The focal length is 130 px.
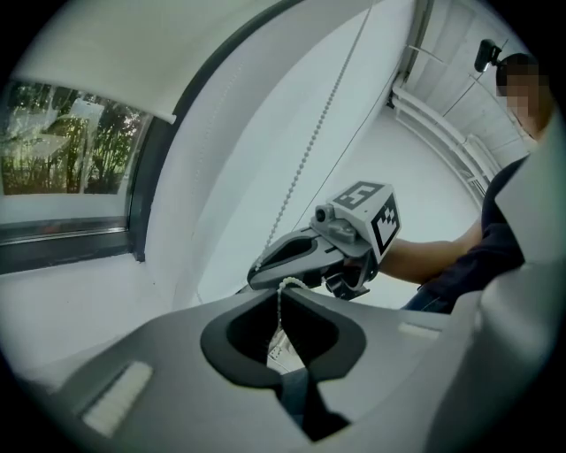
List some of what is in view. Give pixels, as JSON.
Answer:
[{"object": "chain", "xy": [280, 286]}]

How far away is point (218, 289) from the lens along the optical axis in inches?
24.64

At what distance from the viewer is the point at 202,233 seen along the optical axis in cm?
25.5

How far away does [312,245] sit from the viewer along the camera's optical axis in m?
0.16

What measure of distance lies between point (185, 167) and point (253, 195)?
167mm

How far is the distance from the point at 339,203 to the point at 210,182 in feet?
0.66

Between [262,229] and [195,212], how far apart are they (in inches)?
13.57

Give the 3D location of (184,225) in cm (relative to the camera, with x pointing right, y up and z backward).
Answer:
(-19.9, -0.2, -24.6)

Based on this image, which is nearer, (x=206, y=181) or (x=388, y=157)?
(x=206, y=181)

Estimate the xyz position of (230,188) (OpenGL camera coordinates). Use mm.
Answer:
(-93, 67, -241)

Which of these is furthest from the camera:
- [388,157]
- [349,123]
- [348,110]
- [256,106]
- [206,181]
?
[388,157]

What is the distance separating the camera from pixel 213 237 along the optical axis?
0.983 feet

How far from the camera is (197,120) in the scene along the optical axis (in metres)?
0.22

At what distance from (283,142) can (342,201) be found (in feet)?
0.66

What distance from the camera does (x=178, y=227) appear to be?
0.851ft

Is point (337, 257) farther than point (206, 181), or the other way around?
point (206, 181)

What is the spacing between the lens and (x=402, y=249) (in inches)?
6.12

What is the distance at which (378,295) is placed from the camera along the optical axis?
1.35 m
